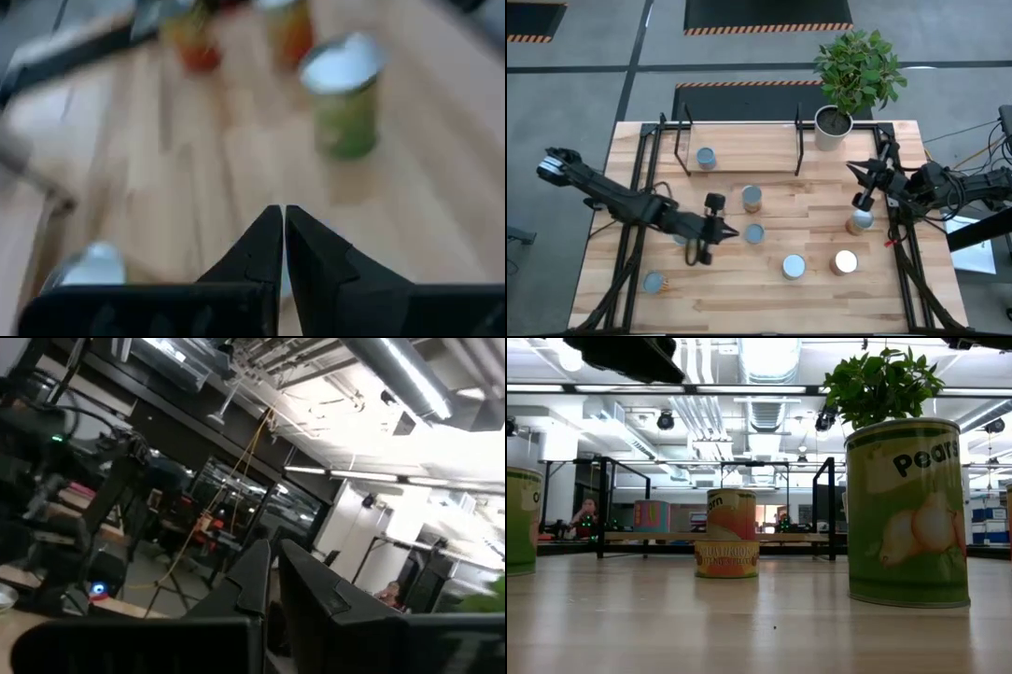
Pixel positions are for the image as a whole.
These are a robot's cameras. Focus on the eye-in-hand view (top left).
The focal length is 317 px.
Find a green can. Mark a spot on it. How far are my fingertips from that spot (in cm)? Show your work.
Where the fingertips would meet: pixel (283, 218), depth ≈ 11.0 cm
Green can: pixel (344, 106), depth ≈ 25.9 cm
Ahead = object depth - fingertip depth = 25.9 - 11.0 = 14.9 cm
Right of the fingertips ≈ 6.4 cm
Down from the fingertips ≈ -6.6 cm
Total distance = √(ahead² + right² + down²) = √(14.9² + 6.4² + (-6.6)²) = 17.5 cm
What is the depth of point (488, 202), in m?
0.261
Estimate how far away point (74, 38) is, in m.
0.644
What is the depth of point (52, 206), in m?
0.357
